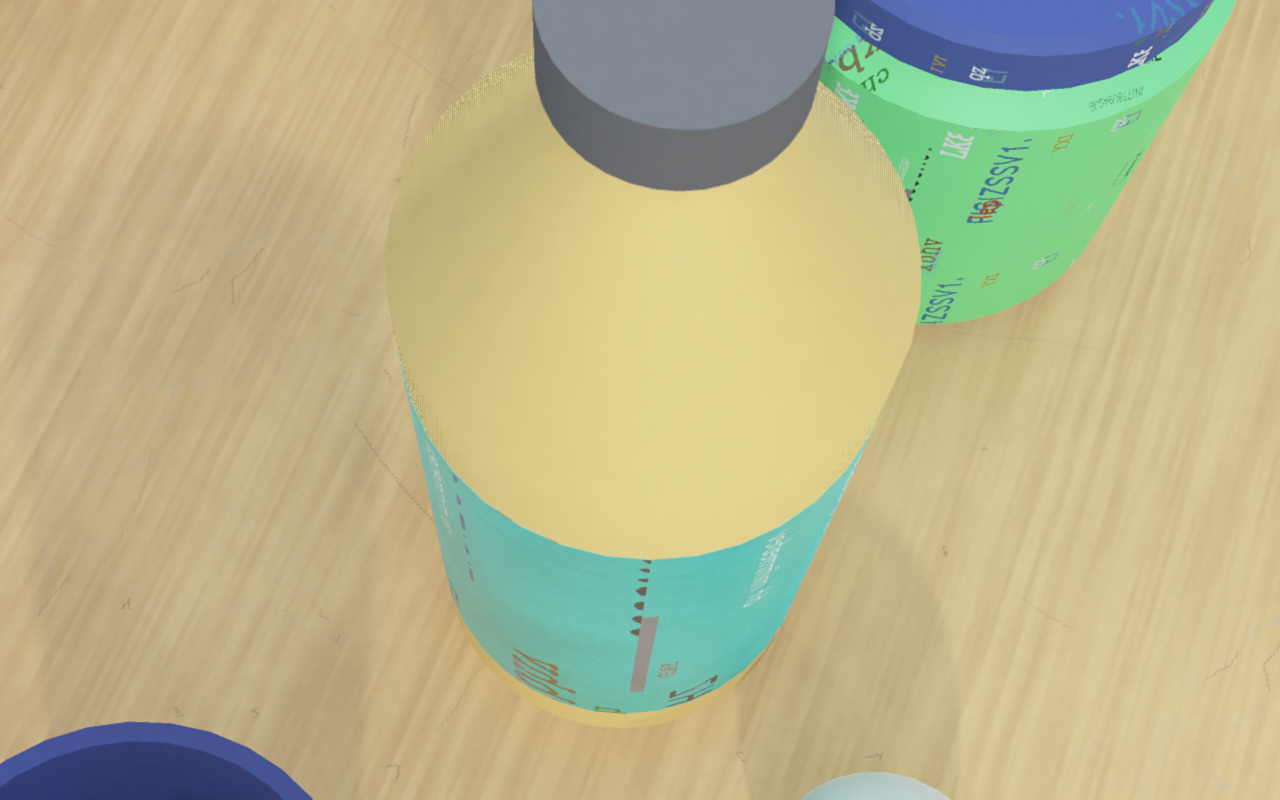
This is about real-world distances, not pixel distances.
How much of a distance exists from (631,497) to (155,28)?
0.232 metres

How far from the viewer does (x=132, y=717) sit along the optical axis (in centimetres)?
36.0

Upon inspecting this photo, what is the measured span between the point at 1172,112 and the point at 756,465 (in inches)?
8.90

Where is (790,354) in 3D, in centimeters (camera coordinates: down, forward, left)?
(-0.5, 21.9, -1.8)

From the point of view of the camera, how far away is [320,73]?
410 millimetres

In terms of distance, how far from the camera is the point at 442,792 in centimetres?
35.7

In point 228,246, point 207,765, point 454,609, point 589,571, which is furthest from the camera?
point 228,246

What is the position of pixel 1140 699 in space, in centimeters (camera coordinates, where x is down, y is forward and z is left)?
(5.9, 36.9, -9.9)

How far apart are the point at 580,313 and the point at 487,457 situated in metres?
0.029

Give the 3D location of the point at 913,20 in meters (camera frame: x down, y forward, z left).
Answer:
(-0.060, 0.296, -0.043)

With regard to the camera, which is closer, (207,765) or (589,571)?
(589,571)

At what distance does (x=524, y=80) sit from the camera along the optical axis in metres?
0.216

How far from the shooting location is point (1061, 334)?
1.298 feet

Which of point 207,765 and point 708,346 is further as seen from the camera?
point 207,765

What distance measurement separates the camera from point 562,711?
0.357m

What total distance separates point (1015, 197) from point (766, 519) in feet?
0.381

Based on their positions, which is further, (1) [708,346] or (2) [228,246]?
(2) [228,246]

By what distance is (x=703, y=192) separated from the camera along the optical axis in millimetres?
197

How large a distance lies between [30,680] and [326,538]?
0.205ft

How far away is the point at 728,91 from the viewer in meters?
0.181

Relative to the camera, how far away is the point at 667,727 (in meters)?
0.363

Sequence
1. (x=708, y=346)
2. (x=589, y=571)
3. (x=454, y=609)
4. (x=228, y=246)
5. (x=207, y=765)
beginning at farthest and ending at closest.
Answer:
(x=228, y=246) > (x=454, y=609) > (x=207, y=765) > (x=589, y=571) > (x=708, y=346)

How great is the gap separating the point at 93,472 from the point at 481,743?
0.315 ft
